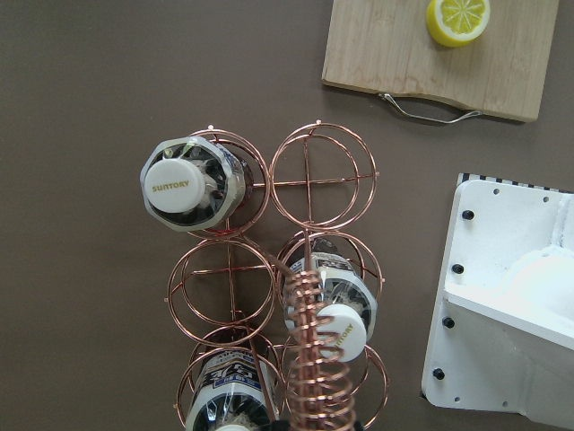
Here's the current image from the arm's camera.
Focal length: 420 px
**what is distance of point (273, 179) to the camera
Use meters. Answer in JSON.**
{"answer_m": 0.443}

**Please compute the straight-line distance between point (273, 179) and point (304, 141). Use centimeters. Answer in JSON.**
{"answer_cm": 5.2}

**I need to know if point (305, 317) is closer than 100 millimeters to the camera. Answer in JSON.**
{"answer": false}

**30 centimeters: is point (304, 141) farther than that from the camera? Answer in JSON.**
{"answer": true}

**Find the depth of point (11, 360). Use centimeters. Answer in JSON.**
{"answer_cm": 43.9}

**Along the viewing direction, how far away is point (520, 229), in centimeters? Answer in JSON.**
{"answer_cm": 45.7}

